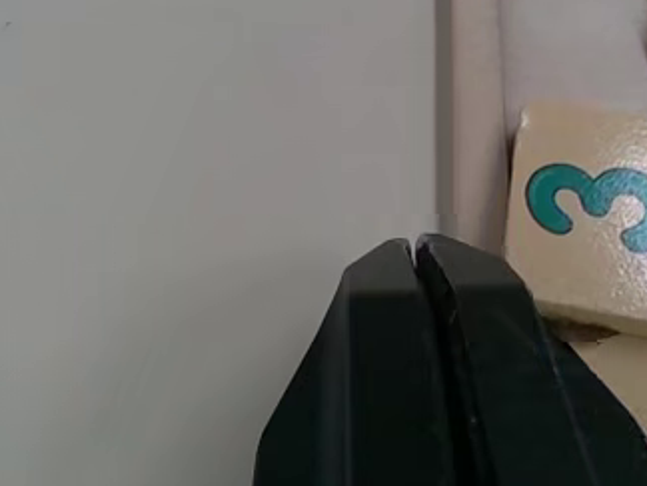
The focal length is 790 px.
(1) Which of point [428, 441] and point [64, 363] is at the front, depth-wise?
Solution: Point [428, 441]
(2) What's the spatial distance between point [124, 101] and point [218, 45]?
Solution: 0.019 m
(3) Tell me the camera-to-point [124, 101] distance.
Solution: 0.135 m
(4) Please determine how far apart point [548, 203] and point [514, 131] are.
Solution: 0.015 m
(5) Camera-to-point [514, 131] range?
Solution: 0.127 m
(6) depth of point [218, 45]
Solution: 0.138 m
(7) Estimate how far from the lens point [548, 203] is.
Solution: 0.118 m
